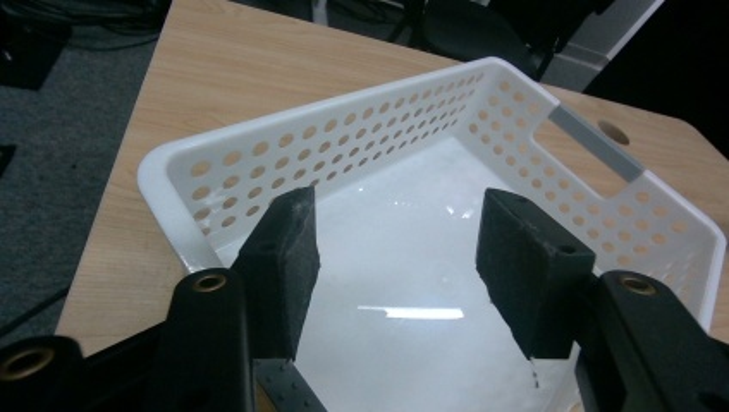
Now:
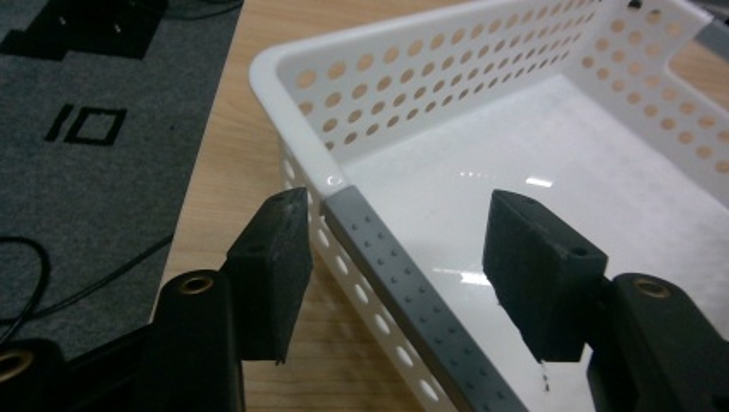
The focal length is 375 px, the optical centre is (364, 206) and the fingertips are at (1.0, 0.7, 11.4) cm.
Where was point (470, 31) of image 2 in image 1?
[361, 114]
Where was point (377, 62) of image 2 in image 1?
[272, 147]
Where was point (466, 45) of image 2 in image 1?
[360, 124]
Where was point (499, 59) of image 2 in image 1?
[393, 131]
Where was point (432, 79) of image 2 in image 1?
[330, 154]
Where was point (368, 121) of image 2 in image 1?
[269, 194]
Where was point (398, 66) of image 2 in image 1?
[294, 147]
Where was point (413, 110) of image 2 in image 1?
[314, 180]
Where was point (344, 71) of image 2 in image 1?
[240, 158]
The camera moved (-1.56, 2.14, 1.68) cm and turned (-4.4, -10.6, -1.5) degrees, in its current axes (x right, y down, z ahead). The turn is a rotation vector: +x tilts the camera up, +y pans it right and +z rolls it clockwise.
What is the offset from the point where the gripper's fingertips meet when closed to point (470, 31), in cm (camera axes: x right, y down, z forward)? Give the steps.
Same point in image 1: (361, 114)
Lens distortion: small
With the camera's turn undone = (361, 114) rotated by (4.4, 10.6, 1.5) degrees = (435, 82)
Parallax in y = 82 - 31 = 51 px
Pixels from centre = 82 - 206 = -124 px
Depth = (focal length × move down - pixels from centre × move ahead) / parallax = (375 × 2.14 - (-124) × 1.68) / 51 = (802.5 - (-208.32)) / 51 = 1010.82 / 51 = 19.8 cm
Right of the camera = (x - centre x) × depth / focal length = (470 - 364) × 19.8 / 375 = 5.6 cm
Down from the camera = (y - centre y) × depth / focal length = (31 - 206) × 19.8 / 375 = -9.2 cm
Offset = (right, down, depth) - fingertips = (5.6, -9.2, 19.8) - (1.0, 0.7, 11.4) = (4.6, -9.9, 8.4) cm
If I closed now, would that point be between the fingertips? no
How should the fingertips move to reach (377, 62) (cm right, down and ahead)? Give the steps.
Same point in image 1: (272, 147)
Lens distortion: small
With the camera's turn undone = (272, 147) rotated by (4.4, 10.6, 1.5) degrees = (344, 118)
Parallax in y = 118 - 62 = 56 px
Pixels from centre = 118 - 206 = -88 px
Depth = (focal length × move down - pixels from centre × move ahead) / parallax = (375 × 2.14 - (-88) × 1.68) / 56 = (802.5 - (-147.84)) / 56 = 950.34 / 56 = 17.0 cm
Right of the camera = (x - centre x) × depth / focal length = (377 - 364) × 17.0 / 375 = 0.6 cm
Down from the camera = (y - centre y) × depth / focal length = (62 - 206) × 17.0 / 375 = -6.5 cm
Offset = (right, down, depth) - fingertips = (0.6, -6.5, 17.0) - (1.0, 0.7, 11.4) = (-0.4, -7.2, 5.6) cm
If I closed now, would that point be between the fingertips? no
